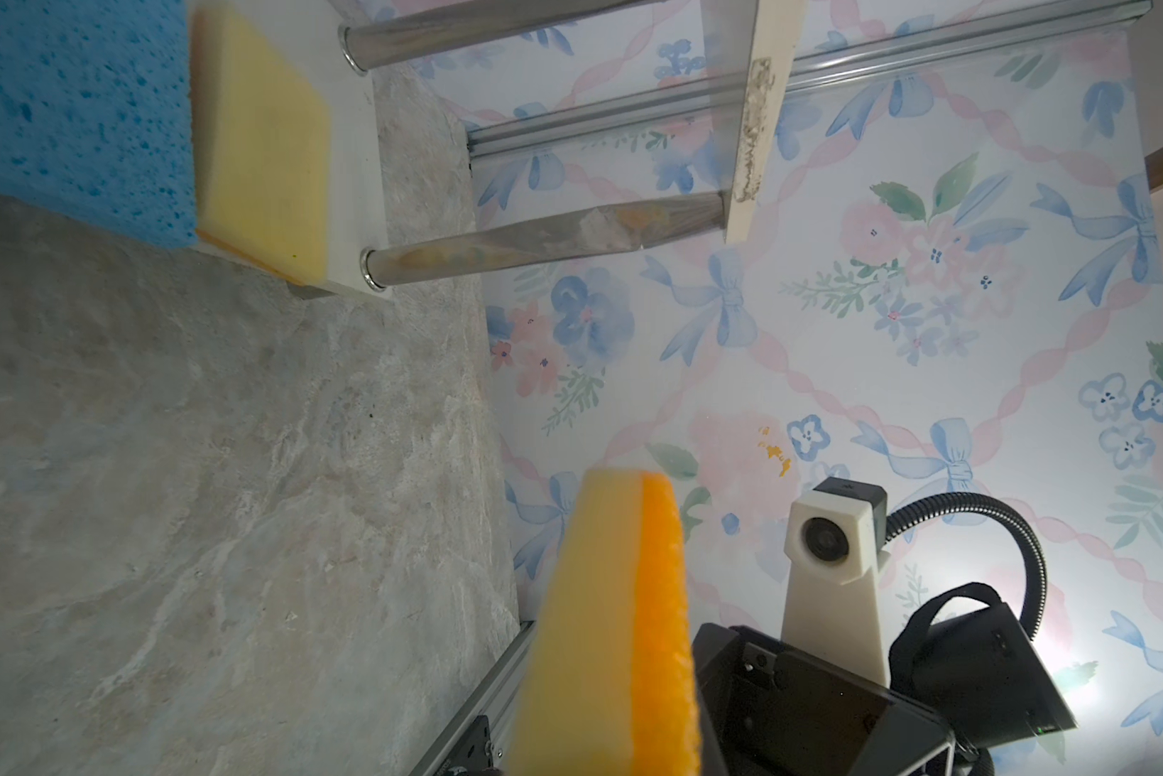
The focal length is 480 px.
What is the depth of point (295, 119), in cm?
27.8
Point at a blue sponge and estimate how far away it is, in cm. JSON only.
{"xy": [79, 47], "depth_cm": 18.5}
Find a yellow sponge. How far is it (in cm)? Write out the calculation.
Location: (259, 113)
Edge pixels: (261, 34), (261, 265)
Size in the image = 265 - 34 = 231 px
Actual size ≈ 11.9 cm
Distance from the camera = focal length × actual size / size in the image = 480 × 11.9 / 231 = 24.7 cm
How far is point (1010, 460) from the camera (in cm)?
66.7
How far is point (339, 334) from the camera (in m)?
0.415
